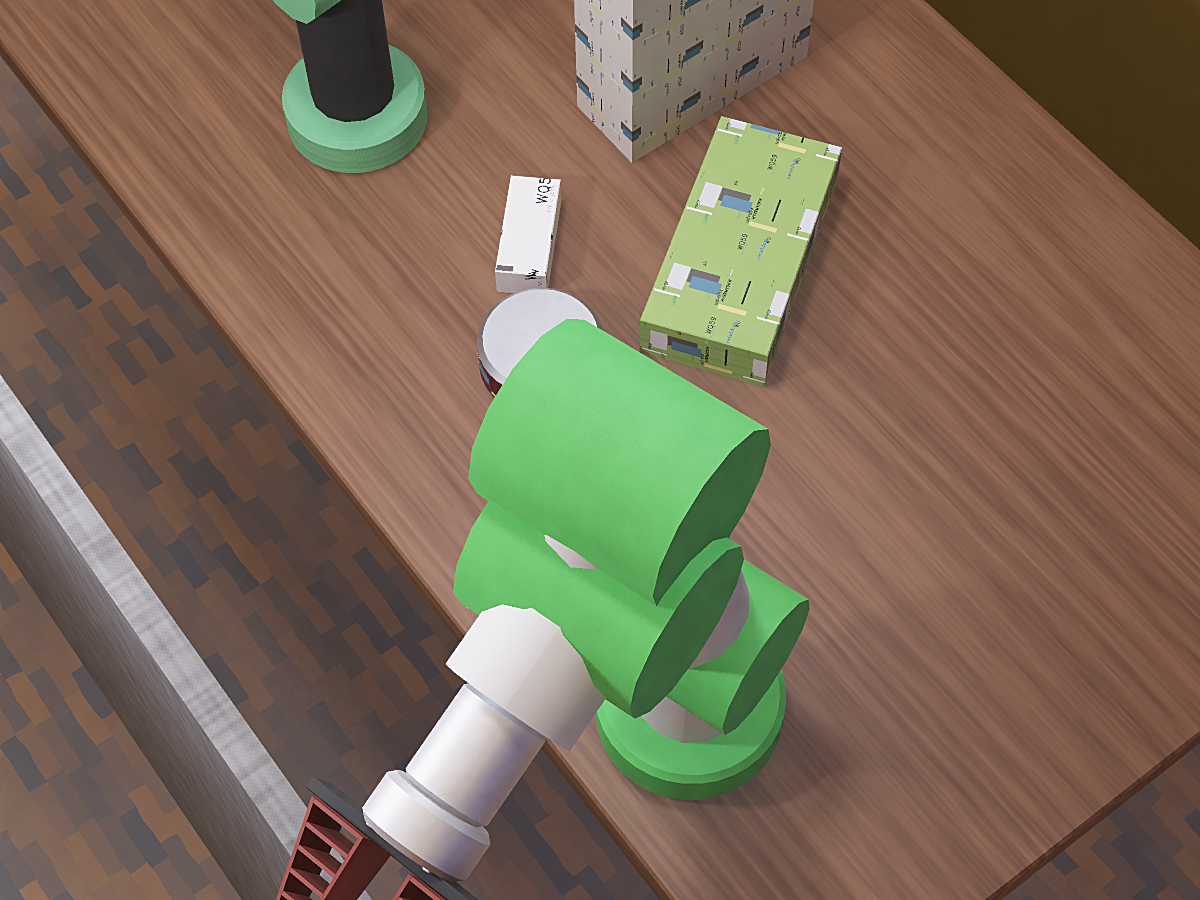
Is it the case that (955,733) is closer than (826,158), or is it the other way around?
(955,733)

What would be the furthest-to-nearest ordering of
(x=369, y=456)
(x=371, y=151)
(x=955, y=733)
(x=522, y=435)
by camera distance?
1. (x=371, y=151)
2. (x=369, y=456)
3. (x=955, y=733)
4. (x=522, y=435)

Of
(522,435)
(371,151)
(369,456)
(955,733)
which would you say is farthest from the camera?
(371,151)

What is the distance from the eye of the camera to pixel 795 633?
1145mm

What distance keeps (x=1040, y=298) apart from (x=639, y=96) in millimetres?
310

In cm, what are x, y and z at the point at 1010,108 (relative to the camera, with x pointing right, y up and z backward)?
(30.1, 25.0, -148.8)

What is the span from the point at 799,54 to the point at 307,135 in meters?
0.37

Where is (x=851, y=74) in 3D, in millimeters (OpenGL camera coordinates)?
(186, 278, -1506)

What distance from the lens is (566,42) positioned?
152.4 cm

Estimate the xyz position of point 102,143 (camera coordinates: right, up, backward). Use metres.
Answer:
(-0.362, 0.223, -1.480)

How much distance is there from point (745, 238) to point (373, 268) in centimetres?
26.1

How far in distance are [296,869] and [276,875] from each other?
33.2 cm

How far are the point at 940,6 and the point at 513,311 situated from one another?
2.858 feet

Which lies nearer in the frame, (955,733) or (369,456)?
(955,733)

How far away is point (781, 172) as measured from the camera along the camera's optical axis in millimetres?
1410

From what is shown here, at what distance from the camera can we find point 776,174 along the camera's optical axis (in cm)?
140.9

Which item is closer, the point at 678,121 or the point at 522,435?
the point at 522,435

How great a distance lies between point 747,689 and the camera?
1111 millimetres

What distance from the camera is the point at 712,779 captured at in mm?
1197

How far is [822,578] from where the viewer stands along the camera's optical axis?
1298mm

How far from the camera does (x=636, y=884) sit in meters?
1.88

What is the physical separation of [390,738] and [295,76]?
0.73m

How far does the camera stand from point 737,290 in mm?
1361
